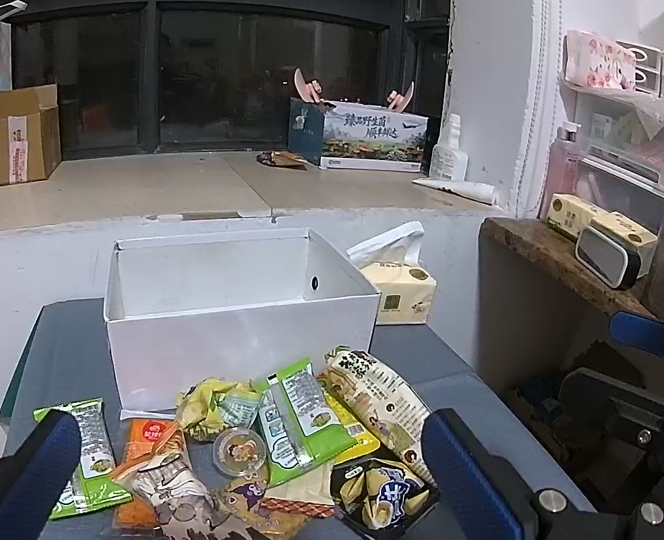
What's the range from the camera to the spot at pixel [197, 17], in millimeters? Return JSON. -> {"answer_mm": 927}
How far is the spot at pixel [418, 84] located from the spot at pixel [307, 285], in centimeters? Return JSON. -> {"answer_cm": 85.5}
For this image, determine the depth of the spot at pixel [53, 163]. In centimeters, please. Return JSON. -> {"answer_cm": 80.1}
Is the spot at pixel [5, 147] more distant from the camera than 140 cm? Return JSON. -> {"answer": false}
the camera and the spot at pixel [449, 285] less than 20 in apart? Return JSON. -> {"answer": false}
